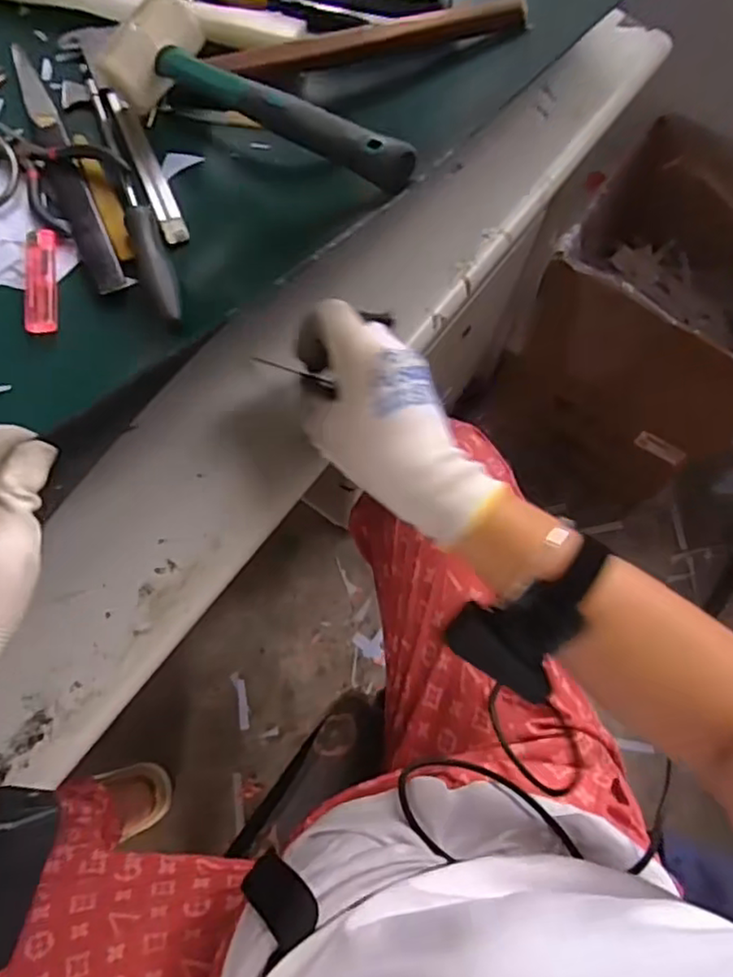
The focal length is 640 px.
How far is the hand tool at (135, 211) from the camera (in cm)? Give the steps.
Edges: (88, 68), (173, 323)
True span parallel to the image plane ≈ 19.5 cm
Apparent span = √((173 - 88)² + (323 - 68)²) = 269 px
Depth = focal length · true span / apparent span = 640 · 19.5 / 269 = 46.4 cm
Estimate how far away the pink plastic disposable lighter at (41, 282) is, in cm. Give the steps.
Edges: (41, 228), (41, 336)
True span parallel to the image plane ≈ 7.5 cm
Apparent span = 336 - 228 = 108 px
Depth = focal length · true span / apparent span = 640 · 7.5 / 108 = 44.4 cm
